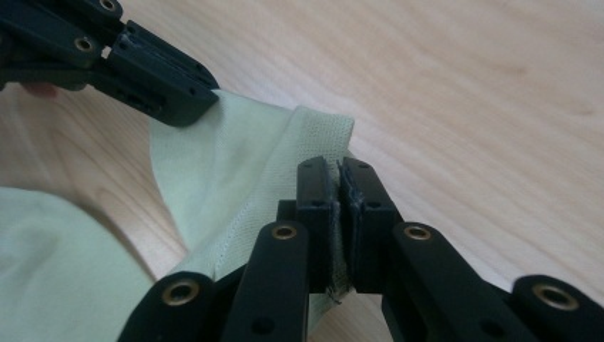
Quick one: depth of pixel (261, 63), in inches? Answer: 7.5
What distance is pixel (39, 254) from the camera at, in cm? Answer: 13.6
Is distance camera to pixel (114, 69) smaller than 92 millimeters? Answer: no
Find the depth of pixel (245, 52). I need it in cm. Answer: 19.4
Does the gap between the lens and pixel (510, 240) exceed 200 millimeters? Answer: no
